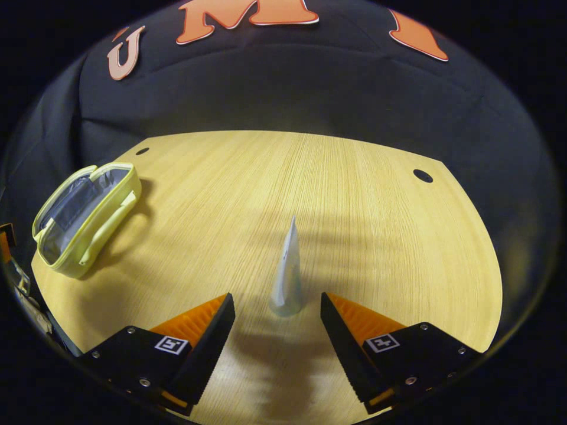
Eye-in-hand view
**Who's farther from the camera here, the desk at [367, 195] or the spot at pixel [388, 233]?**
desk at [367, 195]

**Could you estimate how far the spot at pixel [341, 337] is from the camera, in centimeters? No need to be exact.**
9

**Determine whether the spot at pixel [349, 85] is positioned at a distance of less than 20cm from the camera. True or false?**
false

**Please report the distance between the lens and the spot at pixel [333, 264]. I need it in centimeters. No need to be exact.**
22

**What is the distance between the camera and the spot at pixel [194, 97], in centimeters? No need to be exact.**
44

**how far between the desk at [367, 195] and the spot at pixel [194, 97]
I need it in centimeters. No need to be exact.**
57

